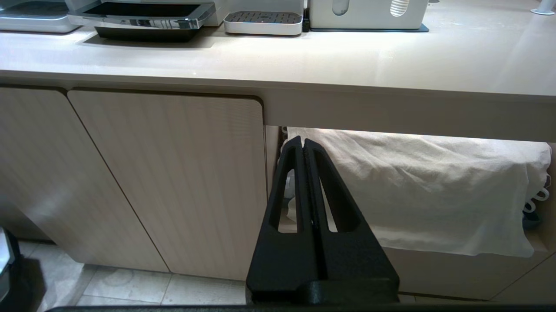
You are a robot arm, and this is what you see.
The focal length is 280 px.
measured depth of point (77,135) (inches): 25.5
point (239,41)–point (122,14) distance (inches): 10.9
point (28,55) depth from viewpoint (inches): 23.6
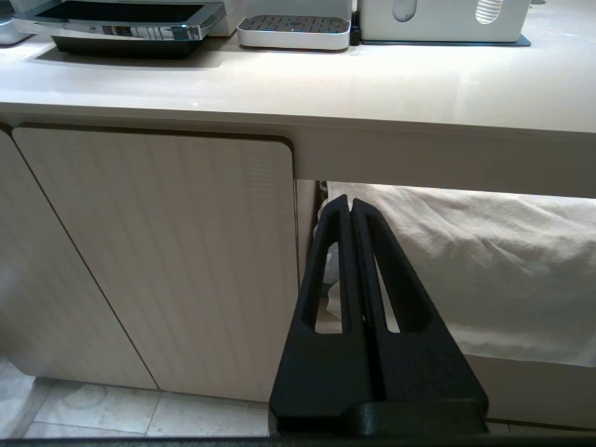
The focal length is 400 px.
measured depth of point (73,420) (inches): 45.6
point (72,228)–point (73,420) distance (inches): 29.5
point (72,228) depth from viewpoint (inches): 28.0
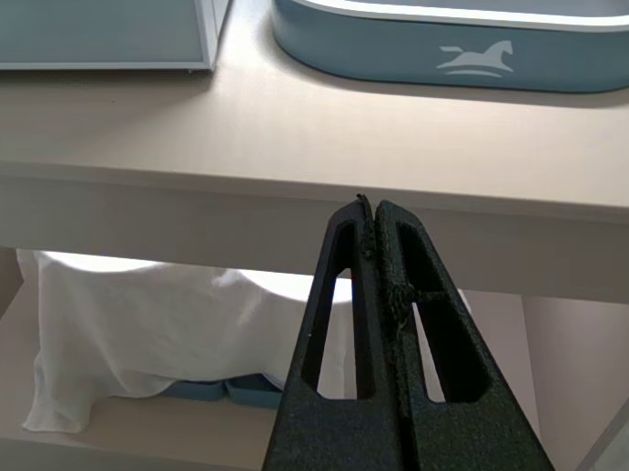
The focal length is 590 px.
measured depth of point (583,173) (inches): 15.3
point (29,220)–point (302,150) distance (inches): 8.5
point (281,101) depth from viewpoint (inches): 17.7
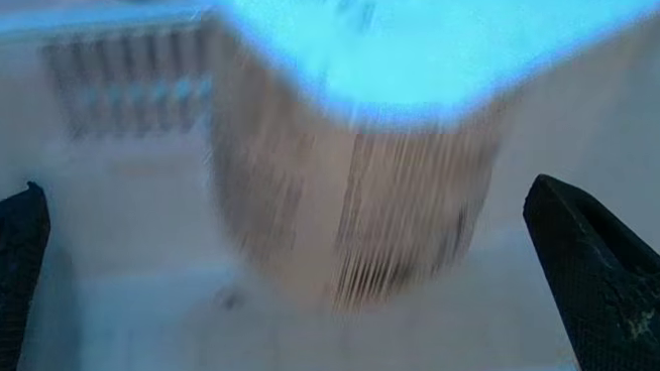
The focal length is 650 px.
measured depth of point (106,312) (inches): 10.9
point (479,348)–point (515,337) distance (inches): 0.6
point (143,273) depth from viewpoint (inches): 11.5
